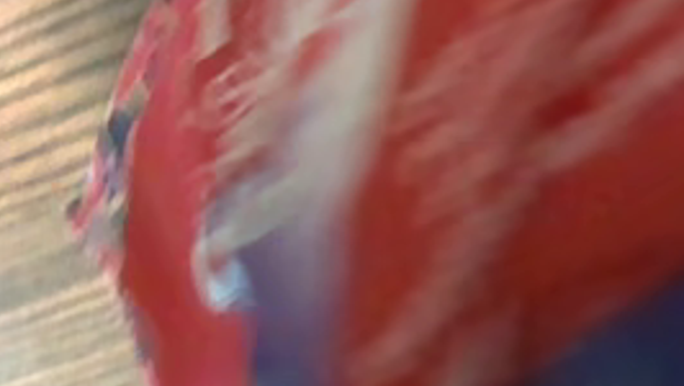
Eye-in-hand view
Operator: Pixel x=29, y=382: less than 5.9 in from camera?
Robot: No.
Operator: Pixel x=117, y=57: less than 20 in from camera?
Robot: Yes.
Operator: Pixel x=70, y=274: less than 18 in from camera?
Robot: Yes.
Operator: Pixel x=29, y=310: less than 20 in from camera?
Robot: Yes.
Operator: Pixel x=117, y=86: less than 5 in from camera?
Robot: No.
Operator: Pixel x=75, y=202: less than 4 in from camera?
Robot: No.
